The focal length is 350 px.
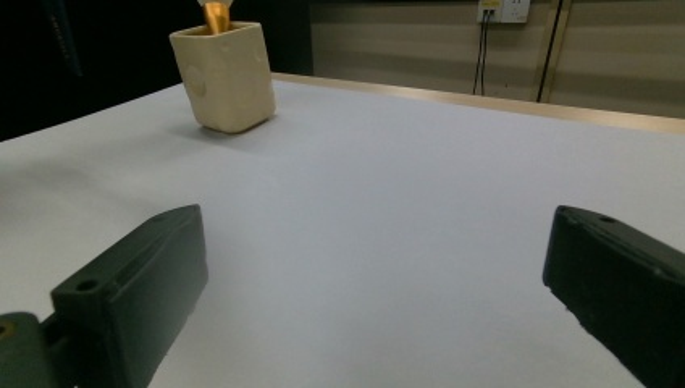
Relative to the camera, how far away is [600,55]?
3.898ft

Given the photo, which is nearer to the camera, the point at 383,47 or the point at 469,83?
the point at 469,83

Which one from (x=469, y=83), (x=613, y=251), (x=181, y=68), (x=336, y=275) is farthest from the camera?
(x=469, y=83)

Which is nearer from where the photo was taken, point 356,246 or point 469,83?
point 356,246

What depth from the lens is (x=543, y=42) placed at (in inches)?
48.88

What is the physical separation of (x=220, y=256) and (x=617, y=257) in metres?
0.218

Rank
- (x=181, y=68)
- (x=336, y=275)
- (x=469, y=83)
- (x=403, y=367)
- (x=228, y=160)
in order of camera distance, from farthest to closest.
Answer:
(x=469, y=83)
(x=181, y=68)
(x=228, y=160)
(x=336, y=275)
(x=403, y=367)

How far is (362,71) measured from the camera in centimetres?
165.7

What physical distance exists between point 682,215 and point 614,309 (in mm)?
233

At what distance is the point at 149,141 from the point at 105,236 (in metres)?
0.182

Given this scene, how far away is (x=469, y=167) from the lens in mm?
304

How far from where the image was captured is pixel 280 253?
0.768 feet

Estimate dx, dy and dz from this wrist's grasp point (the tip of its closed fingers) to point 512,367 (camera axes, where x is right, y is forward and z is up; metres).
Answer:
(0.068, 0.044, -0.072)

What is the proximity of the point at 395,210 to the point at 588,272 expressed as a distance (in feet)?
0.610

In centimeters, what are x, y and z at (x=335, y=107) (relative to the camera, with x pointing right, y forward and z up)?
(-0.8, 45.2, 11.0)

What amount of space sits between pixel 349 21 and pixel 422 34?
0.343 meters

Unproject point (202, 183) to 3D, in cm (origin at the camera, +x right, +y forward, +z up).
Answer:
(-12.7, 32.1, 0.9)

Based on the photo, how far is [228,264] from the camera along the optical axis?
0.754 ft

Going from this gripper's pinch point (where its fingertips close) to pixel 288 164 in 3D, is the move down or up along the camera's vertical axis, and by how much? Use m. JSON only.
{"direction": "up", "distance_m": 0.035}

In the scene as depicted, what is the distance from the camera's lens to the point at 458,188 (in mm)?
279

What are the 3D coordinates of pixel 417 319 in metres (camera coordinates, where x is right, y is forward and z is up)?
(0.040, 0.182, -0.066)

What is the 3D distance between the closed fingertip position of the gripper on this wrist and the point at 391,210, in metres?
0.152

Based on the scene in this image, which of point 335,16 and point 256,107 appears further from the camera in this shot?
point 335,16

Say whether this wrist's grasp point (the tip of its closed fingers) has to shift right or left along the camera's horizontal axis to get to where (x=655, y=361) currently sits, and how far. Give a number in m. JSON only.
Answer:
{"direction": "right", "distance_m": 0.048}

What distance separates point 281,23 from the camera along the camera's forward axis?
1.271 m

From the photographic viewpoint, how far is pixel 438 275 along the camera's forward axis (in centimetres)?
20.5
